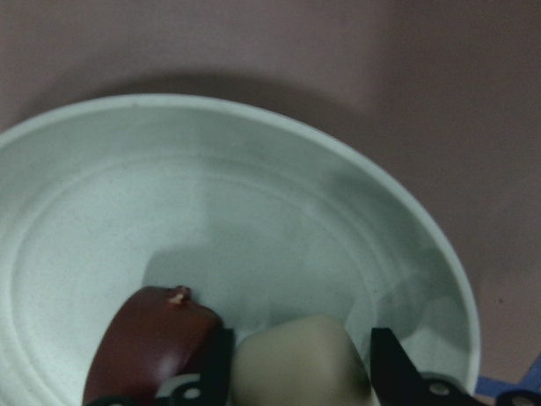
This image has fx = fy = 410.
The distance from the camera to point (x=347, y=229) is 14.0 cm.
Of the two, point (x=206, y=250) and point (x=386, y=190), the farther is point (x=206, y=250).
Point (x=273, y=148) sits 12.1 cm from the camera.
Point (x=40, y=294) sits 15.8 cm from the camera.
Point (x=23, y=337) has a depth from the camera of 16.5 cm.
